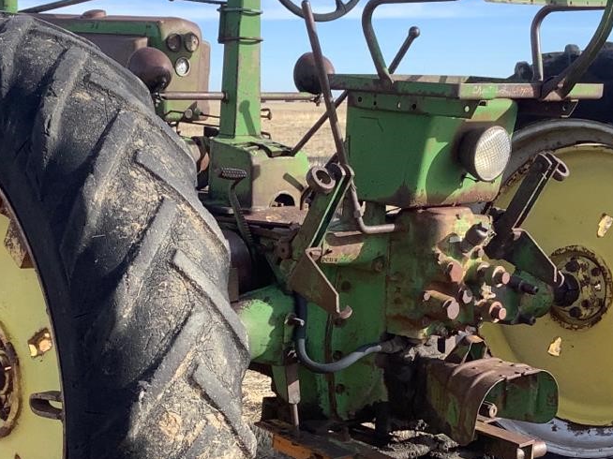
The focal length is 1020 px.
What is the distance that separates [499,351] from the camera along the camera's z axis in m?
3.90

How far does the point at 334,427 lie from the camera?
2.99 meters

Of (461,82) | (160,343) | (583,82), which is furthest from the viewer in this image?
(583,82)

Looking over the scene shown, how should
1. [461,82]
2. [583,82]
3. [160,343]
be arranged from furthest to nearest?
[583,82], [461,82], [160,343]

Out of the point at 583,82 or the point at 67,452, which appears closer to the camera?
the point at 67,452

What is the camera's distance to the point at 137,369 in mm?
1721

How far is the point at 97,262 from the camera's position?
1748 mm

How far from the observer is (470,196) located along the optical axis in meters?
2.82

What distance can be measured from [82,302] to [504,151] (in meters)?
1.38

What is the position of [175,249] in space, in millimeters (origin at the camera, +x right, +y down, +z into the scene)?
(-235, 36, 1813)

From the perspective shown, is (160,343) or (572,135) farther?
(572,135)

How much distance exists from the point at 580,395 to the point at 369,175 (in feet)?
4.72

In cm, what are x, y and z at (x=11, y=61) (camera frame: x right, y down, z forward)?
(-57, -32, 196)

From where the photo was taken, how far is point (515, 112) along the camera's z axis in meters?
2.87

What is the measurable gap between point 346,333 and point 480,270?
41 centimetres

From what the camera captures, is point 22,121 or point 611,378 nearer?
point 22,121

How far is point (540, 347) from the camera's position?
149 inches

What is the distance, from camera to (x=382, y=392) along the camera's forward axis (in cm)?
293

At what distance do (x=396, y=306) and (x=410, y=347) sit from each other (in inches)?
6.6

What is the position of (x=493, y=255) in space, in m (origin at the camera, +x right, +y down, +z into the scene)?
(0.53, 0.08, 2.92)

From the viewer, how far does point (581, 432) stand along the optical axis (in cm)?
360

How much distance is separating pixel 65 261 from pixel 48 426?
598mm

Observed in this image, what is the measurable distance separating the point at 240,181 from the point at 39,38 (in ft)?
4.55
